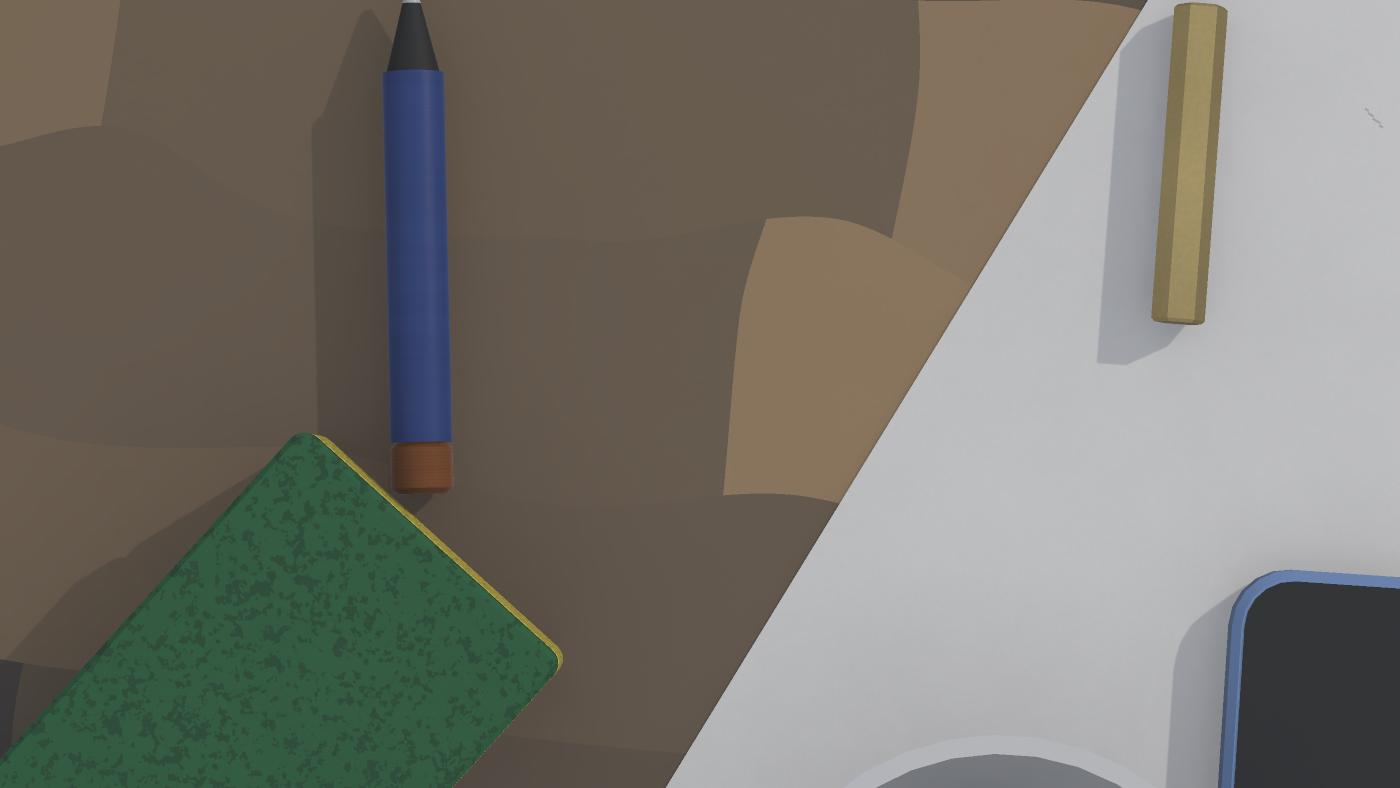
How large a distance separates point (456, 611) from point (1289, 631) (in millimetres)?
148

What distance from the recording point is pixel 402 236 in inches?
26.79

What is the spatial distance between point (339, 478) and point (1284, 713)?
17.2 centimetres

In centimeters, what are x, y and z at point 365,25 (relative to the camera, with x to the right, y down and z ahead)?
(-6.1, -6.7, 69.3)

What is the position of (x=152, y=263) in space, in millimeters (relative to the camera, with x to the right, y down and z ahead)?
(-99, -24, 691)

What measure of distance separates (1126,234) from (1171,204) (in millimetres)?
11

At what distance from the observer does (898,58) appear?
0.692 metres

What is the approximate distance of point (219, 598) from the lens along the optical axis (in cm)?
66.1

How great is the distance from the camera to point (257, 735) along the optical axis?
661 millimetres

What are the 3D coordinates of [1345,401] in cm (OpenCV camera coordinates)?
(11.6, 0.1, 68.9)

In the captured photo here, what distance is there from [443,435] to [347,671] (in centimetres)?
4.8

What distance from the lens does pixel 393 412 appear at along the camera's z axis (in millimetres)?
681

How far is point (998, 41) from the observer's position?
0.692 metres

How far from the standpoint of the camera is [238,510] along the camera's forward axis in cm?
66.2

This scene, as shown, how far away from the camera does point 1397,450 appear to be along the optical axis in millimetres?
689

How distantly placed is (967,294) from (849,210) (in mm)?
26

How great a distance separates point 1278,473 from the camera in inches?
27.12

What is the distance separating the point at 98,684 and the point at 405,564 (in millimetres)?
57
